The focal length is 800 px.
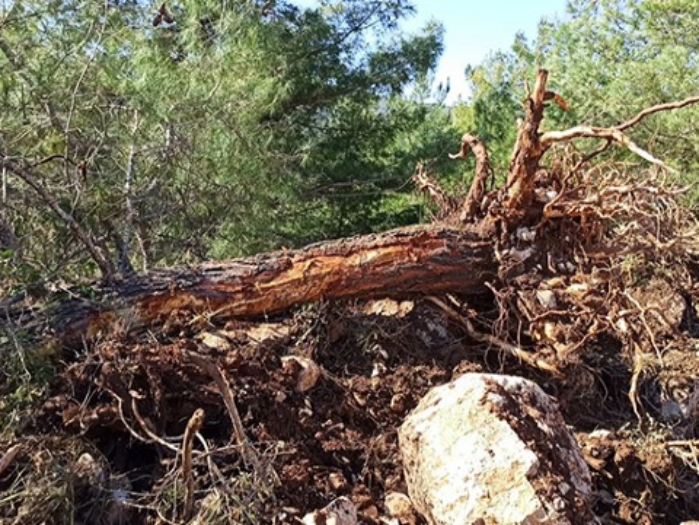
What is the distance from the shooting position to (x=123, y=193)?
12.5 feet

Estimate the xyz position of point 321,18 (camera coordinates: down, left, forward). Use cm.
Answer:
(-218, 25, 711)

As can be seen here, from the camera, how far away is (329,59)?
23.5ft

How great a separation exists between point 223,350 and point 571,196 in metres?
1.59

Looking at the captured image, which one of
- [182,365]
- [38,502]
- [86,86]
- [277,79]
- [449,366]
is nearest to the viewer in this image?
[38,502]

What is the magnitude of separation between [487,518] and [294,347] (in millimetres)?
1111

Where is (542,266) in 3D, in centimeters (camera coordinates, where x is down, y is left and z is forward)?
(2, -81, 331)

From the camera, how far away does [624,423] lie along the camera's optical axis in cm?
302

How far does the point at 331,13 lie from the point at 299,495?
226 inches

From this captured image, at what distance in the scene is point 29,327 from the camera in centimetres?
261

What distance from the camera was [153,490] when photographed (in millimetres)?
2341

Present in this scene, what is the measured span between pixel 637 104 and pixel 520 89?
134 inches

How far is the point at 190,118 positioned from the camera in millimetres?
4774

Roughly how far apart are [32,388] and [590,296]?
2.04m

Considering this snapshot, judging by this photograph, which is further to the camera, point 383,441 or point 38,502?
point 383,441

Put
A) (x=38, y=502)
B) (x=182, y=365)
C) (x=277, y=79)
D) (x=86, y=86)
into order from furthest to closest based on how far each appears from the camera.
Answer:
(x=277, y=79)
(x=86, y=86)
(x=182, y=365)
(x=38, y=502)

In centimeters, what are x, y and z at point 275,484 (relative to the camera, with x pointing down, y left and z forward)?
(65, 22, 234)

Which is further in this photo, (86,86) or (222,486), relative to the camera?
(86,86)

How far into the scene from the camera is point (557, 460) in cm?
224

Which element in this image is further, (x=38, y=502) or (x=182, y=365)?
(x=182, y=365)

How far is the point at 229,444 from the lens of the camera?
8.19 feet

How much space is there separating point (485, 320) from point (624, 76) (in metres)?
5.18

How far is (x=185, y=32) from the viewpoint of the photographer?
528 cm
